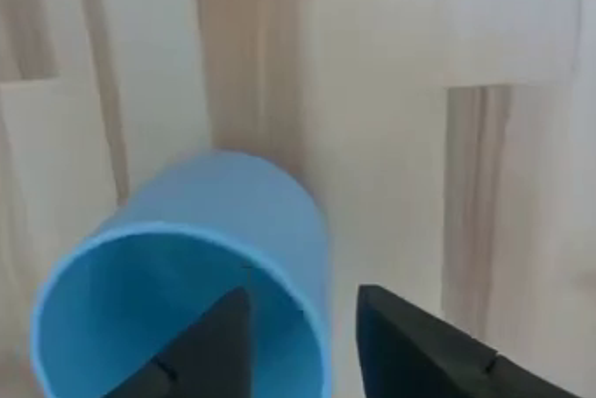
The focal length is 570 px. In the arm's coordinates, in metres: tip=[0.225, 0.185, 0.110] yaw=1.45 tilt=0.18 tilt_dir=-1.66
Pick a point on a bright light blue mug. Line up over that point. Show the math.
Bright light blue mug: at (218, 230)
Where the gripper would land: (334, 144)
Offset right in the image ≈ -0.024 m
Offset up in the image ≈ 0.003 m
Image right, in the arm's axes = (cos(yaw), sin(yaw)) = (cos(1.45), sin(1.45)) = (0.121, 0.993)
Image up, in the arm's axes = (-sin(yaw), cos(yaw)) = (-0.993, 0.121)
Move = offset right × image right + offset up × image up = -0.024 × (0.121, 0.993) + 0.003 × (-0.993, 0.121) = (-0.006, -0.023) m
Target = tip + move = (0.225, 0.185) + (-0.006, -0.023) = (0.219, 0.162) m
Length of the move = √((-0.006)² + (-0.023)²) = 0.024 m
Lined up already (within 0.02 m)? 0.024 ≥ 0.02, so no
